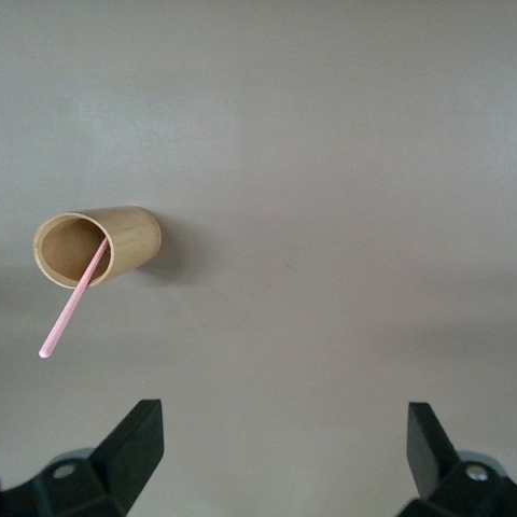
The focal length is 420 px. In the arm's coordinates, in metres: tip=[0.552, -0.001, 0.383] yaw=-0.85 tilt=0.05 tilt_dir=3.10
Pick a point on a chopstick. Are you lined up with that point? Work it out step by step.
Chopstick: pixel (71, 303)
Spot straight below the gripper: (315, 262)
Gap right in the image ≈ -0.231 m
Gap up in the image ≈ -0.015 m
Image right, in the arm's axes = (cos(yaw), sin(yaw)) = (cos(-0.85), sin(-0.85)) = (0.660, -0.751)
Image up, in the arm's axes = (-sin(yaw), cos(yaw)) = (0.751, 0.660)
Move = gap right × image right + gap up × image up = -0.231 × (0.660, -0.751) + (-0.015) × (0.751, 0.660) = (-0.164, 0.164) m
Goal = tip + move = (0.552, -0.001) + (-0.164, 0.164) = (0.388, 0.163) m
Length of the move = √((-0.164)² + 0.164²) = 0.232 m
Lined up (within 0.02 m)? 0.232 ≥ 0.02, so no
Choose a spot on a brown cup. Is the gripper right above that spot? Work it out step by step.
Brown cup: pixel (125, 239)
Spot straight below the gripper: (315, 262)
Gap right in the image ≈ -0.201 m
Gap up in the image ≈ 0.041 m
Image right, in the arm's axes = (cos(yaw), sin(yaw)) = (cos(-0.85), sin(-0.85)) = (0.660, -0.751)
Image up, in the arm's axes = (-sin(yaw), cos(yaw)) = (0.751, 0.660)
Move = gap right × image right + gap up × image up = -0.201 × (0.660, -0.751) + 0.041 × (0.751, 0.660) = (-0.102, 0.178) m
Goal = tip + move = (0.552, -0.001) + (-0.102, 0.178) = (0.450, 0.177) m
Length of the move = √((-0.102)² + 0.178²) = 0.205 m
Lined up (within 0.02 m)? 0.205 ≥ 0.02, so no
